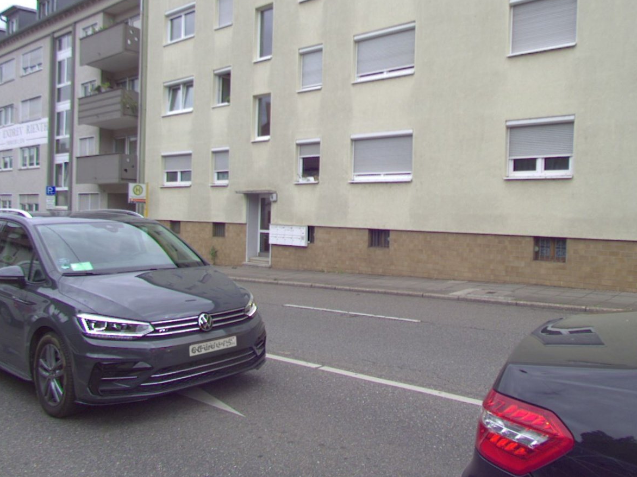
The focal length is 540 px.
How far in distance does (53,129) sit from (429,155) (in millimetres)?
24399

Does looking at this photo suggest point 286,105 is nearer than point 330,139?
No

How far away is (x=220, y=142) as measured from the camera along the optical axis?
20.4 metres

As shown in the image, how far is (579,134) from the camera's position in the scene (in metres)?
11.6

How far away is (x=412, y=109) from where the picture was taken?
14543 mm

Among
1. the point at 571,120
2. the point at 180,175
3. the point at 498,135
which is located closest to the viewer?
the point at 571,120

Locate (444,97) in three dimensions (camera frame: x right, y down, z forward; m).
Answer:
(3.32, -3.59, 13.89)

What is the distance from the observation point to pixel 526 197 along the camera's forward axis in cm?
1245

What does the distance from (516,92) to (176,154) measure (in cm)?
1432

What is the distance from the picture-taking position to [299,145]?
695 inches

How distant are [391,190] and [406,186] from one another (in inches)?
20.9

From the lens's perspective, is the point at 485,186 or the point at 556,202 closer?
the point at 556,202

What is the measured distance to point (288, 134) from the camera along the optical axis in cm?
1791

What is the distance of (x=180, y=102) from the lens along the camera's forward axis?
73.5ft

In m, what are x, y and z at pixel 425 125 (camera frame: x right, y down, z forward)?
(2.88, -2.96, 14.31)

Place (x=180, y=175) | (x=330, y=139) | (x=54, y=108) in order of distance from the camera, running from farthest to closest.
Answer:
1. (x=54, y=108)
2. (x=180, y=175)
3. (x=330, y=139)

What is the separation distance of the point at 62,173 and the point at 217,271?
1105 inches

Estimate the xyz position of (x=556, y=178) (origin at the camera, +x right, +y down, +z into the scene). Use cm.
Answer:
(543, -132, 1197)

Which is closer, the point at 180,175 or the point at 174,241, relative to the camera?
the point at 174,241

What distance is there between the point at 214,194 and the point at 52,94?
1591cm

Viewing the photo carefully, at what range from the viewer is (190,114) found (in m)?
21.7

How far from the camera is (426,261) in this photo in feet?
47.3

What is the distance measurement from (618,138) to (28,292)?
11.1m
